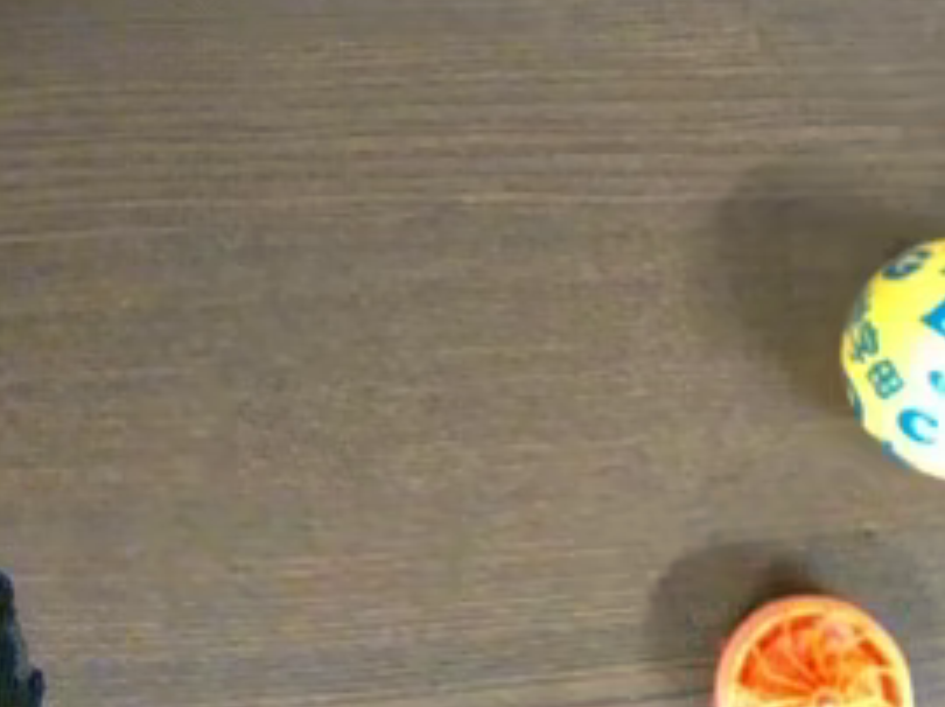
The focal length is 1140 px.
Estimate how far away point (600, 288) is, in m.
0.357
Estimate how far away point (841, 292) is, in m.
0.356
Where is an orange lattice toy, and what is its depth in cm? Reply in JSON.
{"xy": [810, 680], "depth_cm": 29.9}
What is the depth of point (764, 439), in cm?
34.4
